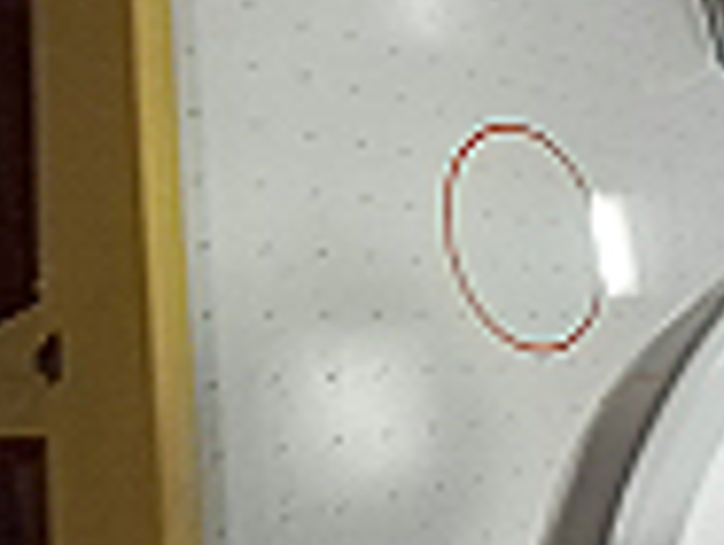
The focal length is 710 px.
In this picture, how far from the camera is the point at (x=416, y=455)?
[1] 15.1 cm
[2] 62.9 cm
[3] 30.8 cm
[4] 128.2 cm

3

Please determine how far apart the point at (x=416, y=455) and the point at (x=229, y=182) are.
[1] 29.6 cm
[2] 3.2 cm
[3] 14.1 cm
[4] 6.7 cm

3

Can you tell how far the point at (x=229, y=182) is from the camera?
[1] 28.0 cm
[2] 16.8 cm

1

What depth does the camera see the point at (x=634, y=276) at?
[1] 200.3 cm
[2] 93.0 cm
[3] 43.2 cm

3

